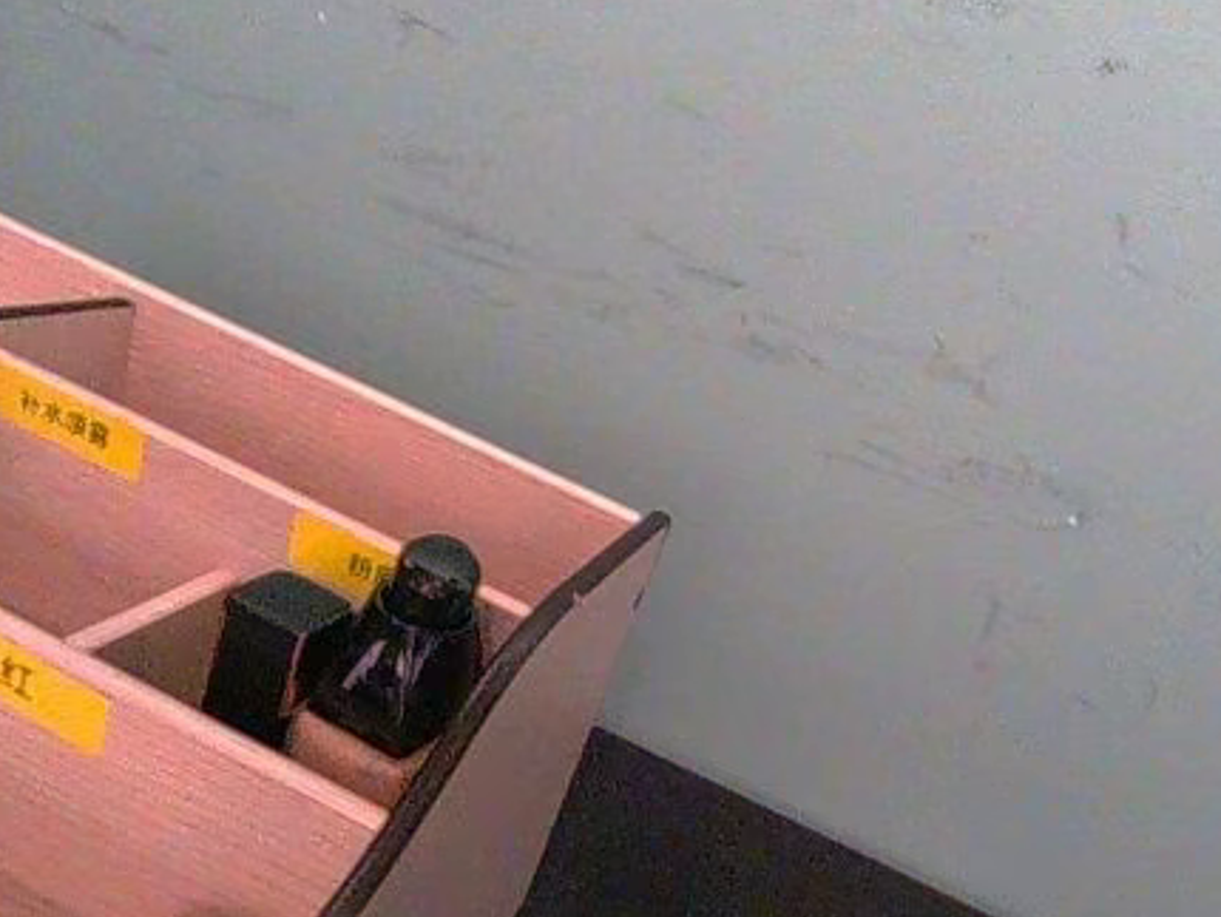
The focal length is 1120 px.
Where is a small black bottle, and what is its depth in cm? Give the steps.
Position in the image: (396, 685)
Endpoints: (364, 740), (471, 553)
Size in pixels = √((471 − 364)² + (740 − 553)²) = 215 px
Physical size ≈ 4.3 cm
Depth = focal length × physical size ÷ size in pixels = 1120 × 4.3 ÷ 215 = 22.4 cm
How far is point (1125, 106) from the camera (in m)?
0.338
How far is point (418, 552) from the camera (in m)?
0.219
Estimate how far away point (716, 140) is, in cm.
37.3
